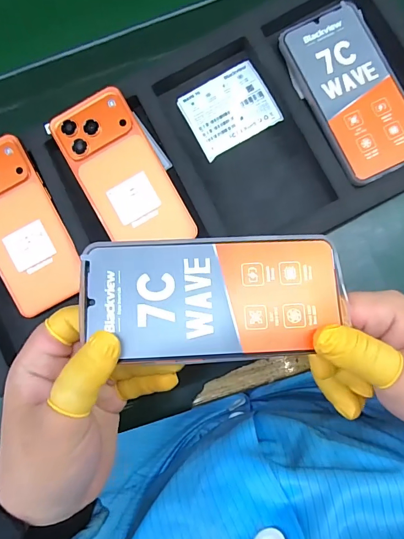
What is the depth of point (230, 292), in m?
0.239
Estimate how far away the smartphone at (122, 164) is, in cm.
35.4
